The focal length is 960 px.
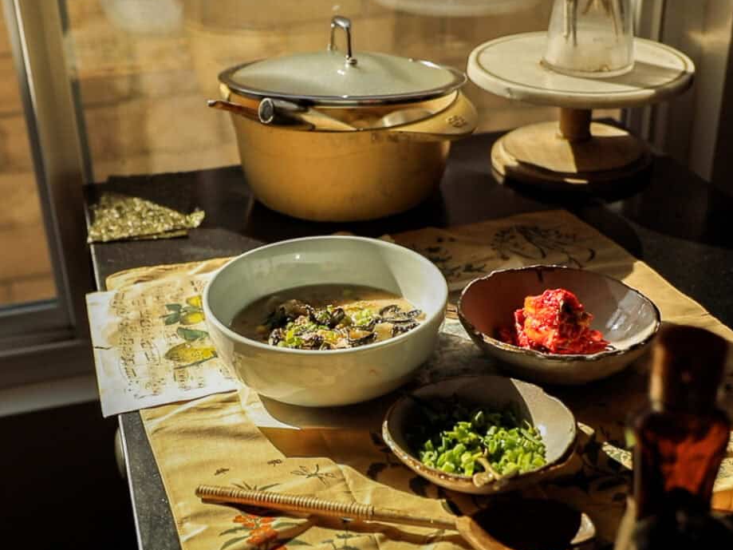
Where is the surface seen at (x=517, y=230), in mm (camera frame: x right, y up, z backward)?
(194, 57, -1238)

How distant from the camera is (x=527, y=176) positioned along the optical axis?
4.32ft

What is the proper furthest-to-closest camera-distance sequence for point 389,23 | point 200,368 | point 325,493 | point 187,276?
point 389,23
point 187,276
point 200,368
point 325,493

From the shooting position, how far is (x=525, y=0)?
150cm

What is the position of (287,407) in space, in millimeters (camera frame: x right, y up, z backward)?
(-73, -123, -893)

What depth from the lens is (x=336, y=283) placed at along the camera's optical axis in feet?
3.36

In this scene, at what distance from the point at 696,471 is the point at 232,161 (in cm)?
110

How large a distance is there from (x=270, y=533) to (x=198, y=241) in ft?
1.84

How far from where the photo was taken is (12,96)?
5.31ft

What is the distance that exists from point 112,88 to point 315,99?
403 mm

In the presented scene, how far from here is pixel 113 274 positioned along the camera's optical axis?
1.15 meters

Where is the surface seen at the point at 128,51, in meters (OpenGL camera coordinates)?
(-0.34, 0.32, -1.38)

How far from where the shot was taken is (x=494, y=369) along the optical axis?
0.94 m

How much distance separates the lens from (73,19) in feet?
4.40

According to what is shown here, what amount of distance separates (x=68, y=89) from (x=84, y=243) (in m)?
0.23

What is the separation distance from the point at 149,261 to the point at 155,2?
0.41 metres

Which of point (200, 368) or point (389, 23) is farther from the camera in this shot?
point (389, 23)

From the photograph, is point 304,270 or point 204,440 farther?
point 304,270

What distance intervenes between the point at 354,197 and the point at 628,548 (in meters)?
0.77

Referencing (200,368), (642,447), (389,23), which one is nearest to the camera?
(642,447)

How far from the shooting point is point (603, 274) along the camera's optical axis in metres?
1.09

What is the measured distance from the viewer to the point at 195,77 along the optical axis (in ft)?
4.68

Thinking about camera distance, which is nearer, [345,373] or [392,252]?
[345,373]
